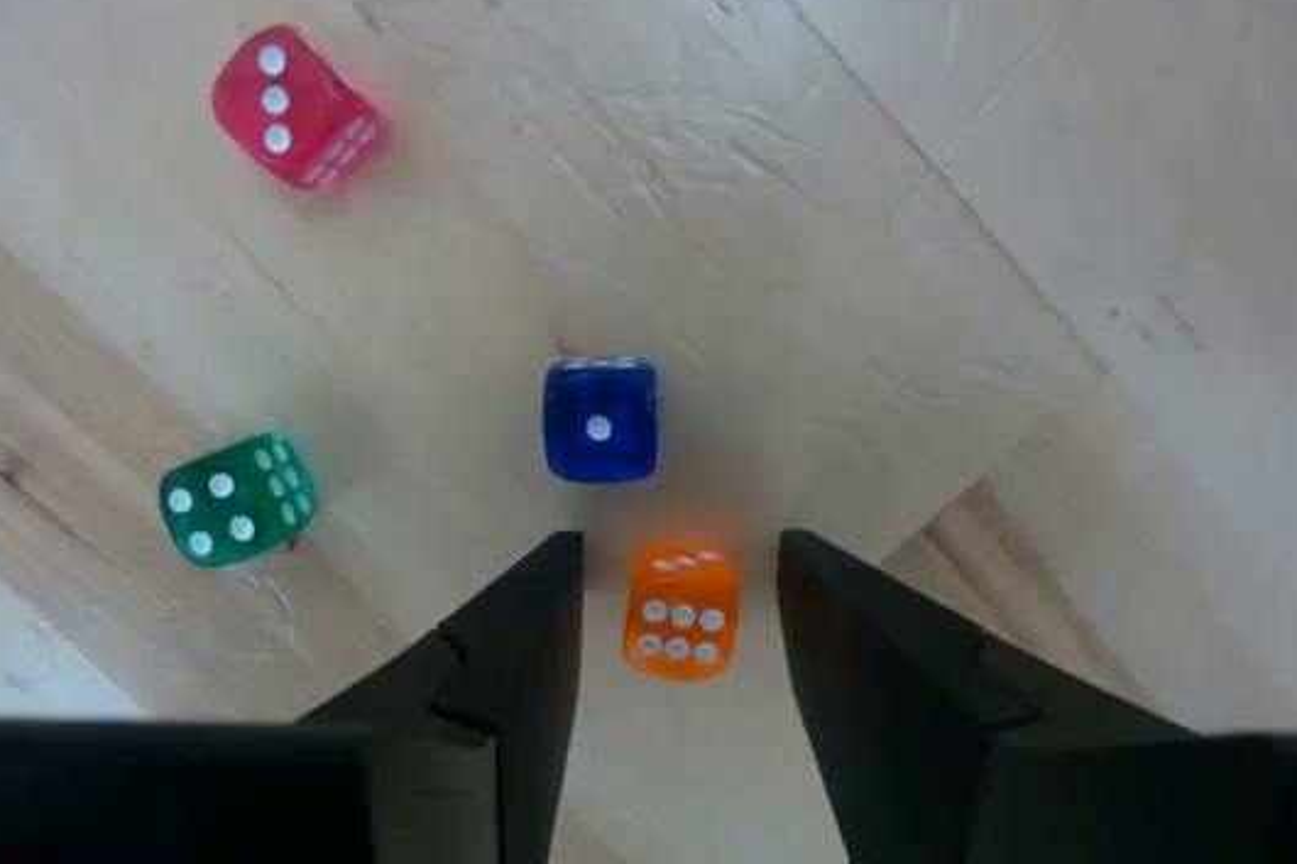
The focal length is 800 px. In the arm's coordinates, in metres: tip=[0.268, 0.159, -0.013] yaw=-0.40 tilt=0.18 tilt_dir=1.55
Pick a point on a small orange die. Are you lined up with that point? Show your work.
Small orange die: pixel (681, 622)
Spot straight below the gripper: (685, 560)
Error right in the picture ≈ -0.001 m
Error up in the picture ≈ -0.004 m
Picture right, in the arm's axes = (cos(yaw), sin(yaw)) = (cos(-0.40), sin(-0.40)) = (0.921, -0.389)
Picture up, in the arm's axes = (-sin(yaw), cos(yaw)) = (0.389, 0.921)
Move = error right · picture right + error up · picture up = -0.001 · (0.921, -0.389) + (-0.004) · (0.389, 0.921) = (-0.002, -0.003) m
Target = tip + move = (0.268, 0.159) + (-0.002, -0.003) = (0.266, 0.156) m
Distance to move = √((-0.002)² + (-0.003)²) = 0.004 m
Lined up (within 0.02 m)? 0.004 < 0.02, so yes
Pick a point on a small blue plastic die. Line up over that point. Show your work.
Small blue plastic die: pixel (598, 390)
Spot straight below the gripper: (685, 560)
Error right in the picture ≈ -0.011 m
Error up in the picture ≈ 0.024 m
Picture right, in the arm's axes = (cos(yaw), sin(yaw)) = (cos(-0.40), sin(-0.40)) = (0.921, -0.389)
Picture up, in the arm's axes = (-sin(yaw), cos(yaw)) = (0.389, 0.921)
Move = error right · picture right + error up · picture up = -0.011 · (0.921, -0.389) + 0.024 · (0.389, 0.921) = (-0.001, 0.026) m
Target = tip + move = (0.268, 0.159) + (-0.001, 0.026) = (0.267, 0.185) m
Distance to move = √((-0.001)² + 0.026²) = 0.026 m
Already lined up (within 0.02 m)? 0.026 ≥ 0.02, so no
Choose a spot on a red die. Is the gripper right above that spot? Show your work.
Red die: pixel (304, 126)
Spot straight below the gripper: (685, 560)
Error right in the picture ≈ -0.044 m
Error up in the picture ≈ 0.054 m
Picture right, in the arm's axes = (cos(yaw), sin(yaw)) = (cos(-0.40), sin(-0.40)) = (0.921, -0.389)
Picture up, in the arm's axes = (-sin(yaw), cos(yaw)) = (0.389, 0.921)
Move = error right · picture right + error up · picture up = -0.044 · (0.921, -0.389) + 0.054 · (0.389, 0.921) = (-0.020, 0.067) m
Target = tip + move = (0.268, 0.159) + (-0.020, 0.067) = (0.248, 0.226) m
Distance to move = √((-0.020)² + 0.067²) = 0.070 m
Lined up (within 0.02 m)? 0.070 ≥ 0.02, so no
